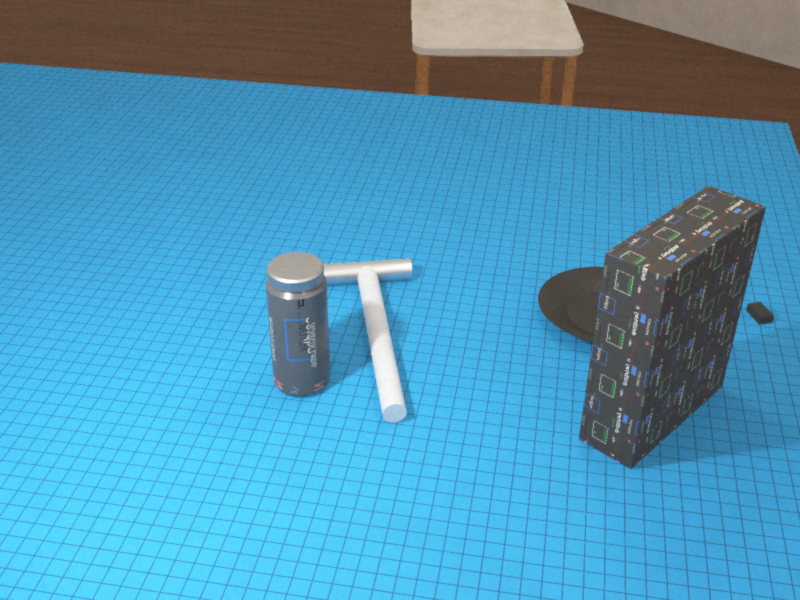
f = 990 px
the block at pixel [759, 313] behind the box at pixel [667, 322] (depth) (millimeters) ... 287
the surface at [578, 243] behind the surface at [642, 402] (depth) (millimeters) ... 399
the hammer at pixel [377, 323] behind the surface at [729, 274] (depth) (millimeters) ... 174
